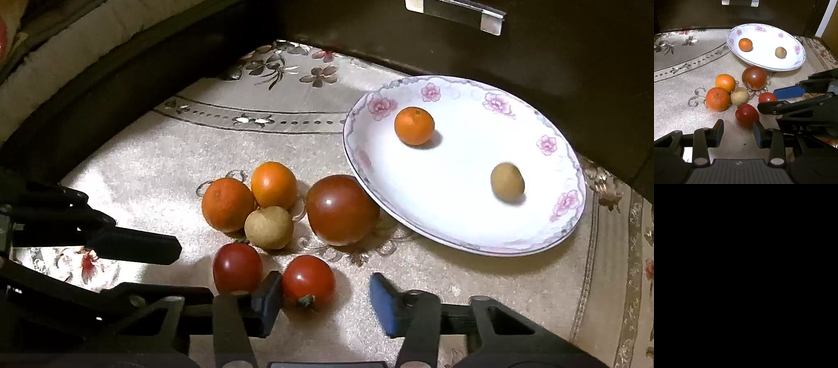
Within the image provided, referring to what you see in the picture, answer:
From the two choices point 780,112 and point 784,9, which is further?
point 784,9

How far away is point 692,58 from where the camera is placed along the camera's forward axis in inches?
9.81

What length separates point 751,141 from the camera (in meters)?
0.171

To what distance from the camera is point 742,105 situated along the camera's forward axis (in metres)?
0.180

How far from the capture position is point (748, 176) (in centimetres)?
5.0

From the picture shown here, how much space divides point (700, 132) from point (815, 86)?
0.518 ft

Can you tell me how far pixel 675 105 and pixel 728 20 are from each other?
0.834ft

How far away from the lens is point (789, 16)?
0.315 m

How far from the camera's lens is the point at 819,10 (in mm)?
293

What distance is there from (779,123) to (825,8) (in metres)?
0.396

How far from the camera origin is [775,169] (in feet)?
0.178

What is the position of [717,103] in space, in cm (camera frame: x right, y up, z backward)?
(-3.9, -1.5, -17.3)

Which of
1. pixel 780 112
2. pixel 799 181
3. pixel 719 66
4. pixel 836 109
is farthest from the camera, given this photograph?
pixel 719 66

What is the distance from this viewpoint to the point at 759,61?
26.2 centimetres

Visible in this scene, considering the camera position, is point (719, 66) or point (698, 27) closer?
point (719, 66)

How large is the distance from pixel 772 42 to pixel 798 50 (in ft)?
0.231

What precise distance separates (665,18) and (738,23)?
20.4cm

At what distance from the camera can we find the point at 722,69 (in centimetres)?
24.3

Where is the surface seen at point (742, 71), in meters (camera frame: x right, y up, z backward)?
(-0.006, 0.040, -0.250)

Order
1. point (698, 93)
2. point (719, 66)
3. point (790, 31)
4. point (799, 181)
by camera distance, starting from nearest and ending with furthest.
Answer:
point (799, 181) < point (698, 93) < point (719, 66) < point (790, 31)

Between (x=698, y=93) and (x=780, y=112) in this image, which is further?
(x=698, y=93)

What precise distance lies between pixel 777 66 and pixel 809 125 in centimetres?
18.1

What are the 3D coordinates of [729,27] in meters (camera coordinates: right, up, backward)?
(-0.043, 0.177, -0.326)
